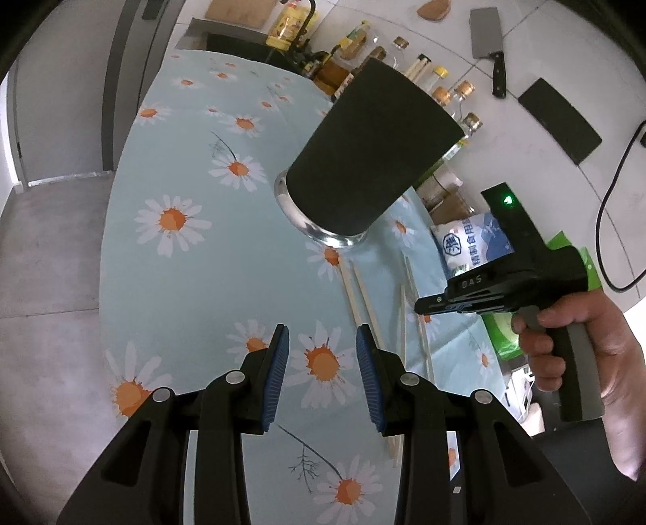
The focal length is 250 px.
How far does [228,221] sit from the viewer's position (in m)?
0.196

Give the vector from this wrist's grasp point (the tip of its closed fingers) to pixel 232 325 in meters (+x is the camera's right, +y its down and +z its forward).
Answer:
(-0.061, 0.002, 0.026)

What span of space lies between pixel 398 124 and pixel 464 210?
29.0 cm

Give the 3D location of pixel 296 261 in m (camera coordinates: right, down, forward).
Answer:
(-0.024, -0.007, 0.214)

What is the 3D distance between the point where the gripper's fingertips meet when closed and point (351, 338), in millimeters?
79

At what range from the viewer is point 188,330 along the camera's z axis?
138 mm

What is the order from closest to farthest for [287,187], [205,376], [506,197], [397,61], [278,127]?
1. [205,376]
2. [506,197]
3. [287,187]
4. [278,127]
5. [397,61]

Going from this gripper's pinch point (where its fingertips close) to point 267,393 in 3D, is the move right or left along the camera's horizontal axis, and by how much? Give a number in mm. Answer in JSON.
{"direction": "left", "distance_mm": 19}

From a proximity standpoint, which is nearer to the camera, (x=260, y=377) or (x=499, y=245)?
(x=260, y=377)

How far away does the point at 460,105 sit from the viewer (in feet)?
1.185

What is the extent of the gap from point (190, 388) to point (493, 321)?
1.421 feet

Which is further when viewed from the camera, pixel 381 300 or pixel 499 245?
pixel 499 245

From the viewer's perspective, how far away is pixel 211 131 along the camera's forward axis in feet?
0.794

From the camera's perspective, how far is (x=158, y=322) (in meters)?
0.129

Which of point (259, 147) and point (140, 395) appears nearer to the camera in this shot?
point (140, 395)

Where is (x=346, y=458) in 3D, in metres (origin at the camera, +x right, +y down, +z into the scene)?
(0.016, 0.137, 0.144)

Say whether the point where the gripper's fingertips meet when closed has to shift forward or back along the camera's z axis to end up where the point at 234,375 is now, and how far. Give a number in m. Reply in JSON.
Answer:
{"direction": "back", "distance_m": 0.054}

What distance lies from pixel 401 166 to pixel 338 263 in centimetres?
10.8

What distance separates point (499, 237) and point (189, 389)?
447 mm

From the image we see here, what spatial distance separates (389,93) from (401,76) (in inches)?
0.67

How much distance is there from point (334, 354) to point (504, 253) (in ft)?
1.086

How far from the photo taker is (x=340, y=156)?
186 mm

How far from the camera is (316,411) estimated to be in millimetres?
154

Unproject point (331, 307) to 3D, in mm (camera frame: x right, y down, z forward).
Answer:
(6, 32, 209)

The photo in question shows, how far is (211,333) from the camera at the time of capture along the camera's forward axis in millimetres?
146

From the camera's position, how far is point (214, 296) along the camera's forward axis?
0.522 feet

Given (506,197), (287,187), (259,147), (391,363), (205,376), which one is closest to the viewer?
(391,363)
